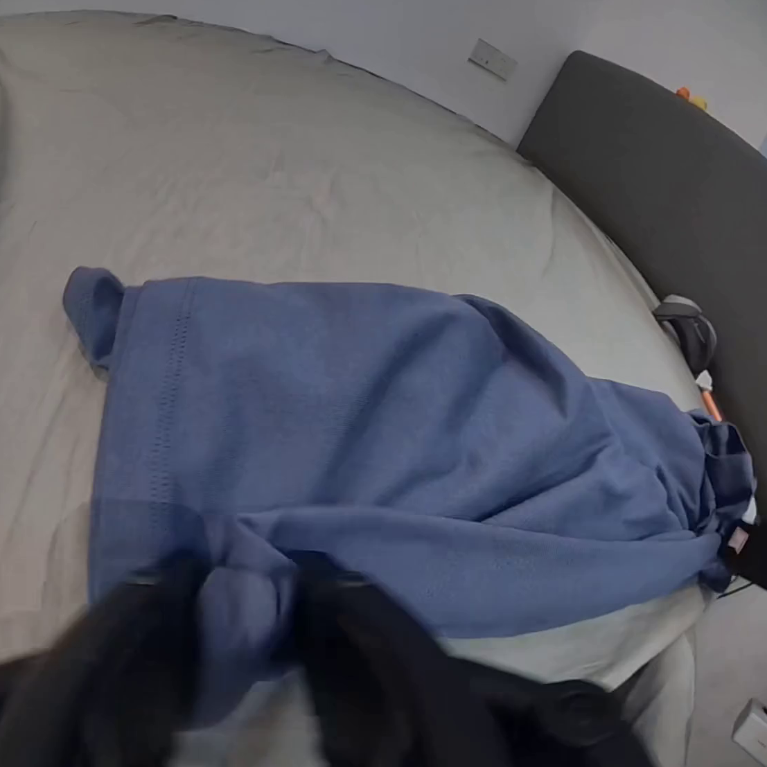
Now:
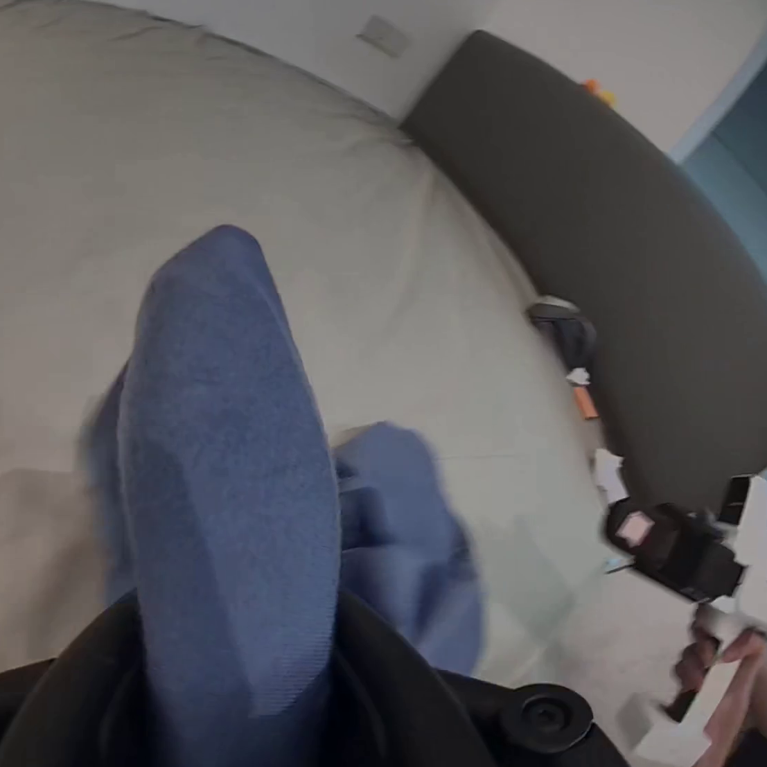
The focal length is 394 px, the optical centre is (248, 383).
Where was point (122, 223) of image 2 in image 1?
[304, 158]
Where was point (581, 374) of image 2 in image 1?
[706, 379]
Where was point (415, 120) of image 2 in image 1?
[529, 142]
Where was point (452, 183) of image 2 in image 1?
[570, 200]
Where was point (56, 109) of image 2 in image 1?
[223, 87]
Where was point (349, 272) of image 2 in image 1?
[498, 234]
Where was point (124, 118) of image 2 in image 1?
[283, 100]
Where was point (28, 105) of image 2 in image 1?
[197, 81]
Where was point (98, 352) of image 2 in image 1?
[301, 227]
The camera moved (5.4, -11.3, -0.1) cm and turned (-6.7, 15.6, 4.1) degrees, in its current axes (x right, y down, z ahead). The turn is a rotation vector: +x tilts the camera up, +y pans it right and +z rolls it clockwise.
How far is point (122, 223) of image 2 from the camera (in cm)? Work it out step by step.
Match in image 1: (304, 158)
Lens distortion: too large to triangulate
Estimated depth ≈ 30.2 cm
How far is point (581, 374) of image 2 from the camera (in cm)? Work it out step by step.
Match in image 1: (706, 379)
Lens distortion: too large to triangulate
Estimated depth ≈ 62.7 cm
